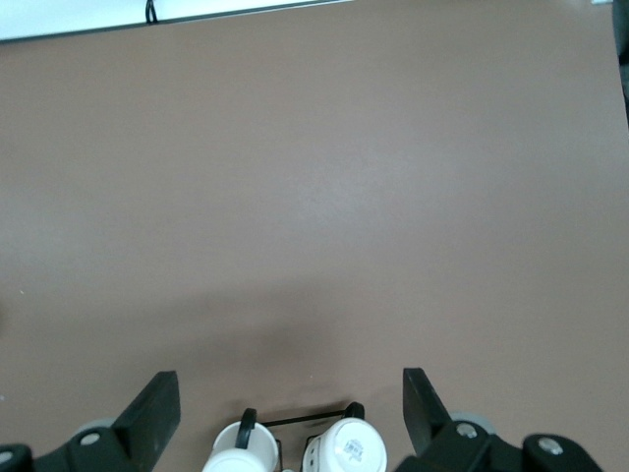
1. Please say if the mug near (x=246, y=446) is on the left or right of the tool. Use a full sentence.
For alignment with the mug near (x=246, y=446), the direction of travel is left.
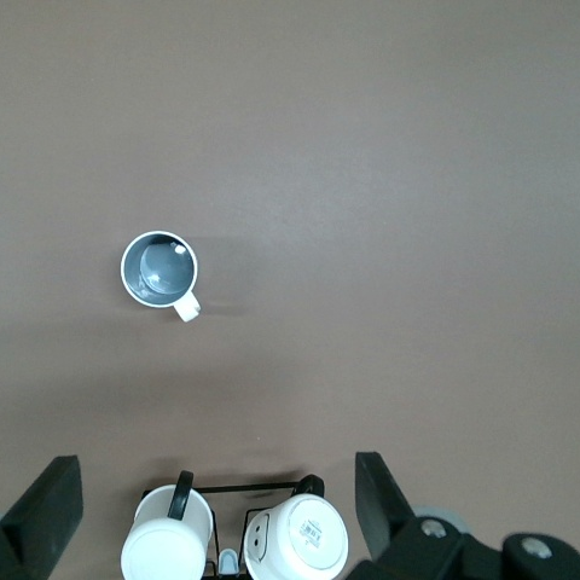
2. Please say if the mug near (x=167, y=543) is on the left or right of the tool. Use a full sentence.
For alignment with the mug near (x=167, y=543), the direction of travel is left.
